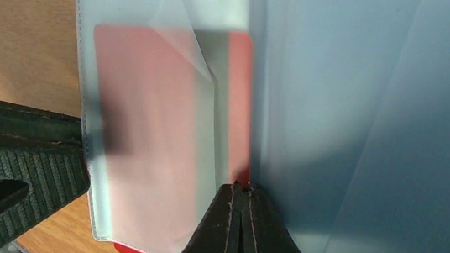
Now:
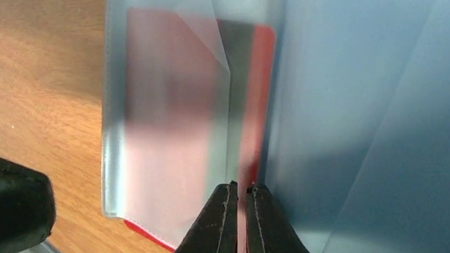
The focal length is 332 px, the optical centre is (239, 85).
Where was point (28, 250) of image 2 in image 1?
out of view
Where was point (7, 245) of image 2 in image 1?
moved
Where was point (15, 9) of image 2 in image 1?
out of view
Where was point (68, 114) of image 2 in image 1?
hidden
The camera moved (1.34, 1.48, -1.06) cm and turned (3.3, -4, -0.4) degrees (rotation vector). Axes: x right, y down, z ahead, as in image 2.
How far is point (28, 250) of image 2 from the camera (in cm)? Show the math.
In image 1: out of view, so can't triangulate
Depth by eye ≈ 24.8 cm
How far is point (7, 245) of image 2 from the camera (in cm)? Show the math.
In image 1: it moved, so can't triangulate
Depth by eye ≈ 7.8 cm
